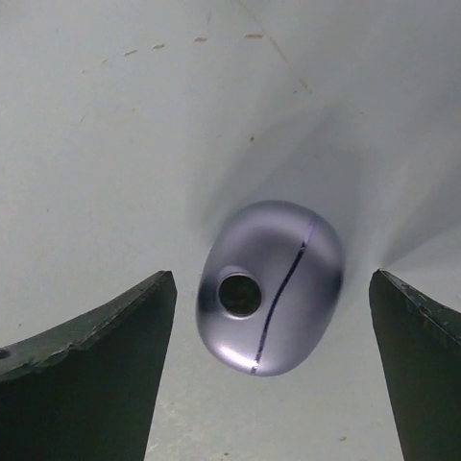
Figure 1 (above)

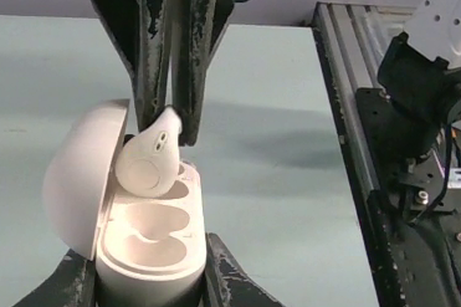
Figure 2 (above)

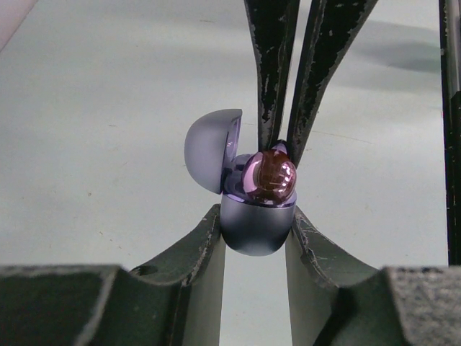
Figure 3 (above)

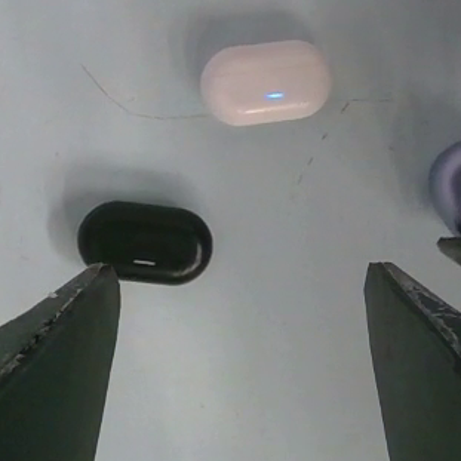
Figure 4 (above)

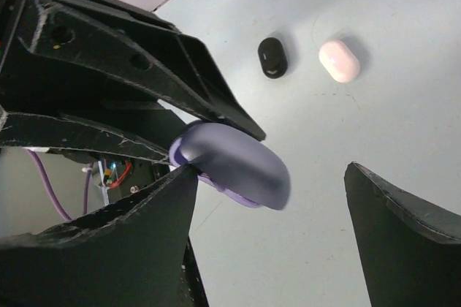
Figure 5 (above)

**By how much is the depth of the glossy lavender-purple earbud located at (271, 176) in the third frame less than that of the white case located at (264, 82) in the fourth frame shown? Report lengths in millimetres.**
209 mm

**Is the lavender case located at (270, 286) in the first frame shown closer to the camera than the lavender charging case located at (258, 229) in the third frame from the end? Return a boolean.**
false

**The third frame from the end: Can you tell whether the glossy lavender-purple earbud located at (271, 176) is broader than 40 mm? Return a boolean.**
false

